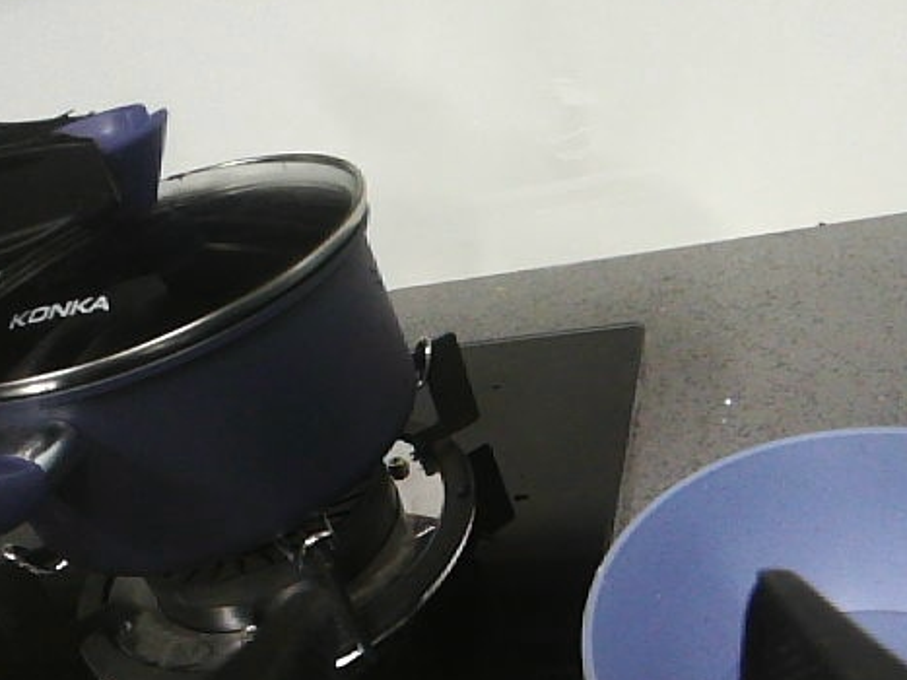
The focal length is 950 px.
to get centred horizontally in the frame, the pot located at (167,385) needs to go right.
Relative to the lid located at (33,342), the gripper is on the right.
